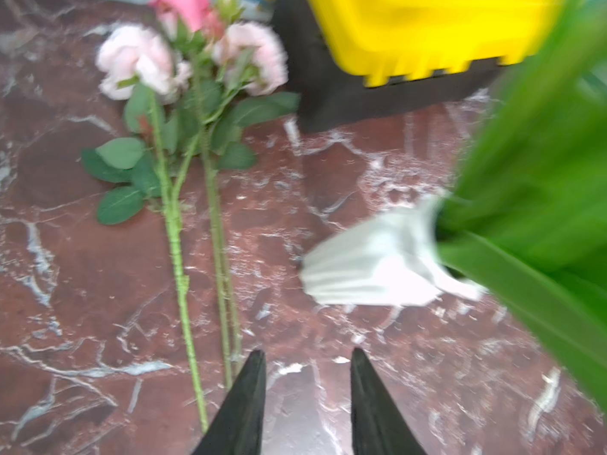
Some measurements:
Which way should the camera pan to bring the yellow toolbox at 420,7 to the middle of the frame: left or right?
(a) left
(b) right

(b)

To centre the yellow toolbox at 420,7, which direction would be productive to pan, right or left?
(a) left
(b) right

(b)

